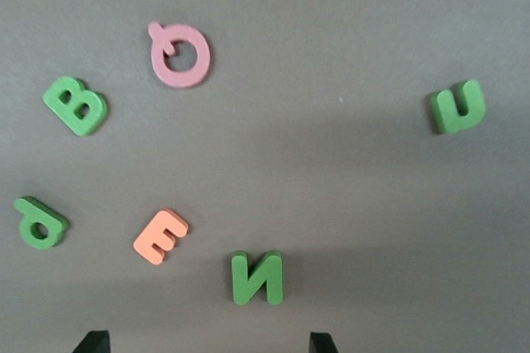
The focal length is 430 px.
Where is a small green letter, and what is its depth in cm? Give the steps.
Position in the image: (267, 274)
Edge pixels: (232, 278), (281, 278)
Size in pixels = 281 - 232 = 49 px
Real size ≈ 3.0 cm
Depth = focal length · real size / size in pixels = 430 · 3.0 / 49 = 26.3 cm
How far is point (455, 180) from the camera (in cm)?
24.5
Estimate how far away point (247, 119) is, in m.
0.242
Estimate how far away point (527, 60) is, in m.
0.229
